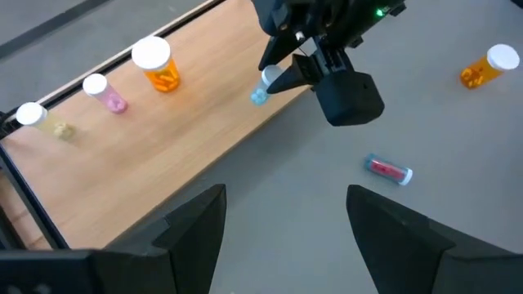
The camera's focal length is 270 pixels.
**Question:** How wide must the gripper open to fit around the white cap near (x=151, y=48)?
[A] 44 millimeters
[B] 23 millimeters
[C] 12 millimeters
**Answer:** A

**Question:** the depth at the pink bottle near (x=99, y=89)?
[A] 621 millimeters
[B] 144 millimeters
[C] 70 millimeters
[D] 299 millimeters
**Answer:** D

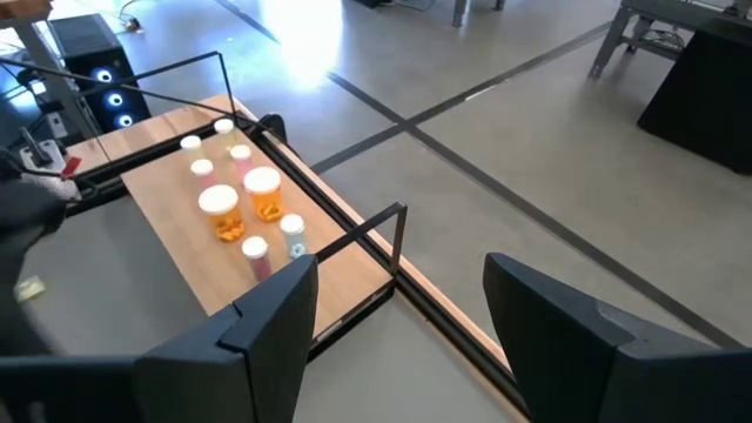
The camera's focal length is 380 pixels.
**Question:** the depth at the white cap near (x=217, y=199)?
[A] 247 millimeters
[B] 860 millimeters
[C] 461 millimeters
[D] 1605 millimeters
**Answer:** C

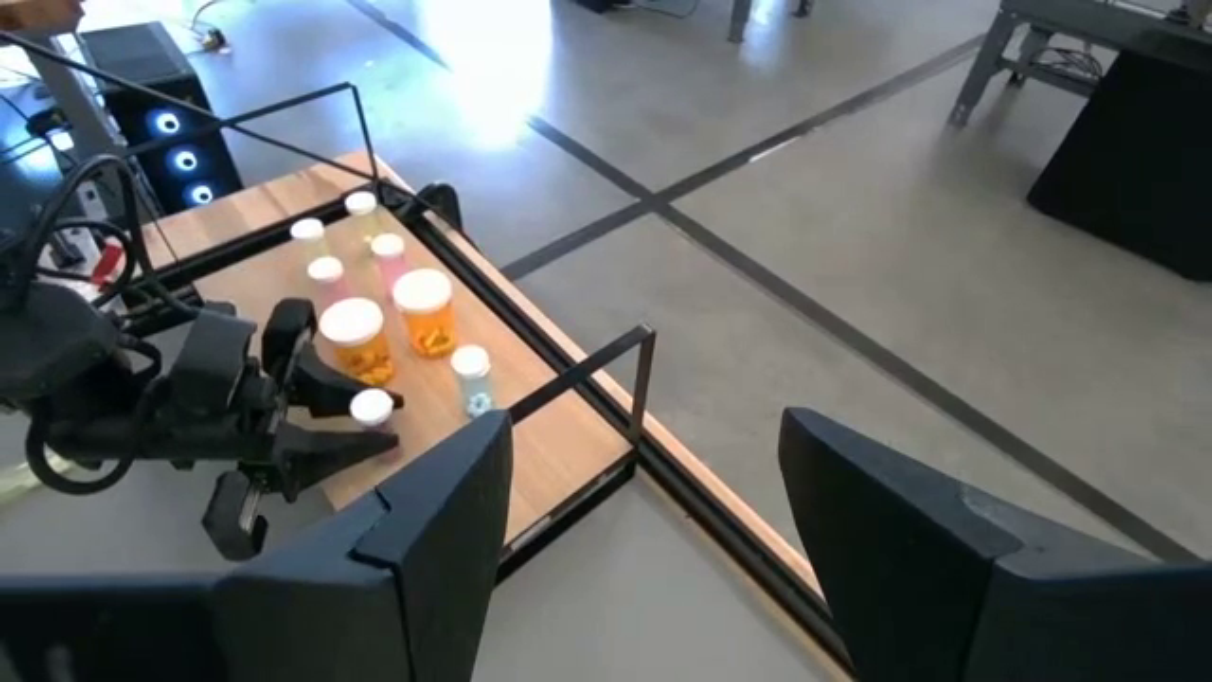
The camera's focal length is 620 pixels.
**Question:** the depth at the white cap near (x=351, y=321)?
[A] 226 millimeters
[B] 938 millimeters
[C] 461 millimeters
[D] 1908 millimeters
**Answer:** C

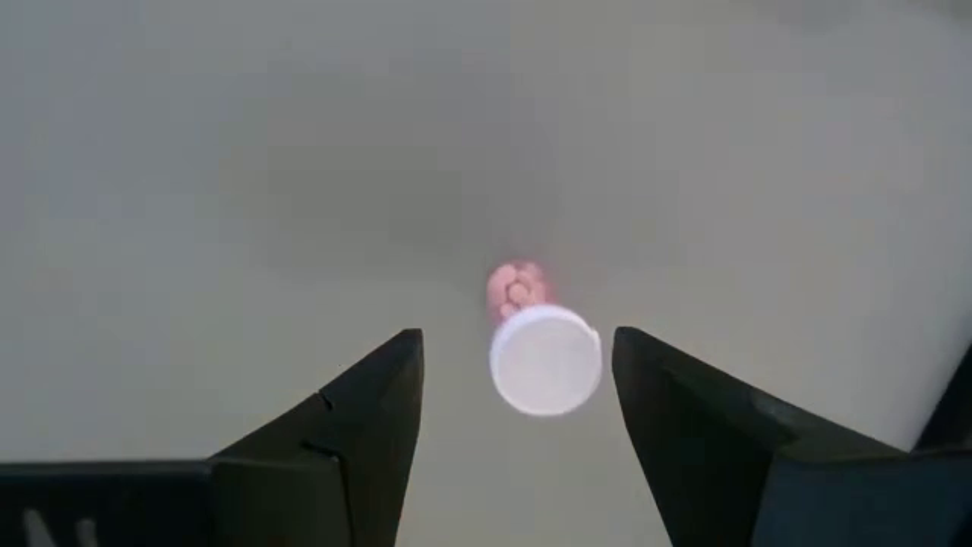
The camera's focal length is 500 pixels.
**Question:** the depth at the white cap near (x=544, y=350)?
[A] 160 millimeters
[B] 64 millimeters
[C] 101 millimeters
[D] 253 millimeters
**Answer:** C

